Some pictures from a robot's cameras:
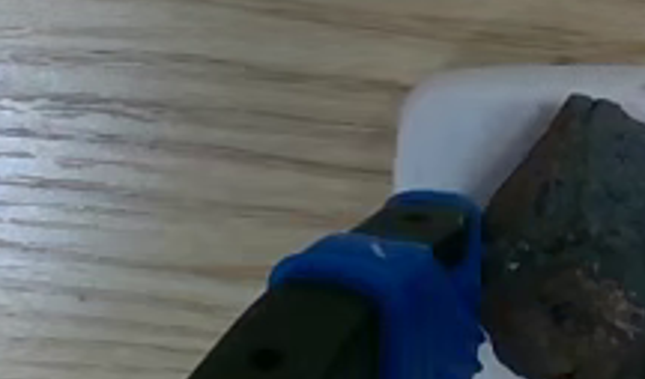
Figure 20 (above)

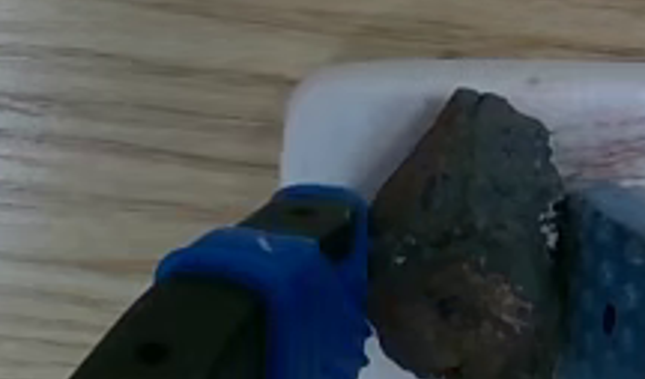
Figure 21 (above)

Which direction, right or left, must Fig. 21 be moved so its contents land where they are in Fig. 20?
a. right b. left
a. right
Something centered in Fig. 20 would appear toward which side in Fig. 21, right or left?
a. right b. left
b. left
